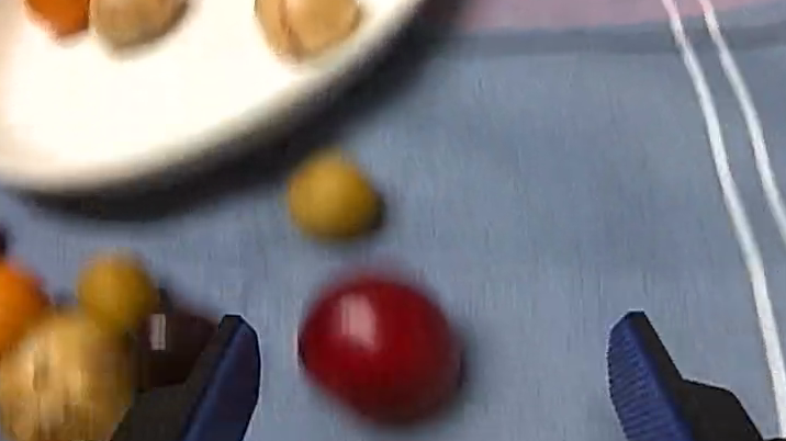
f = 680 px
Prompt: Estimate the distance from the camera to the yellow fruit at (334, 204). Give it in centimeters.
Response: Roughly 19.1 centimetres.

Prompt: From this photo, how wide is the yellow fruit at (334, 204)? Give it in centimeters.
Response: About 2.4 centimetres.

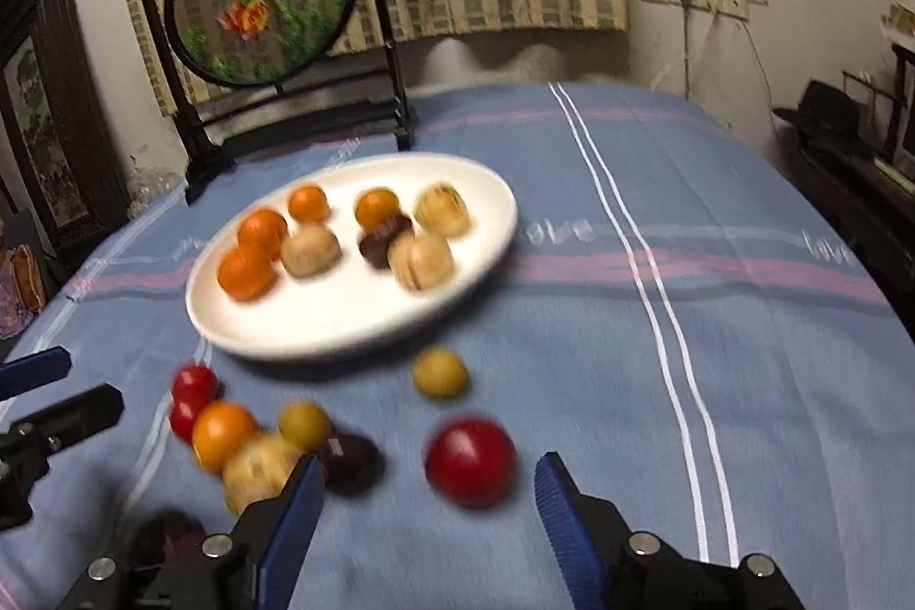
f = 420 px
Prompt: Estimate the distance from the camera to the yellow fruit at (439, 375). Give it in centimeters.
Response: Roughly 20.4 centimetres.

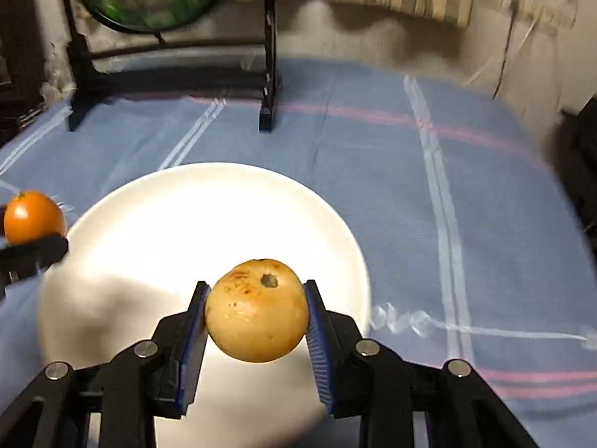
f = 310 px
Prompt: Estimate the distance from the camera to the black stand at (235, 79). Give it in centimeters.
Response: Roughly 43.3 centimetres.

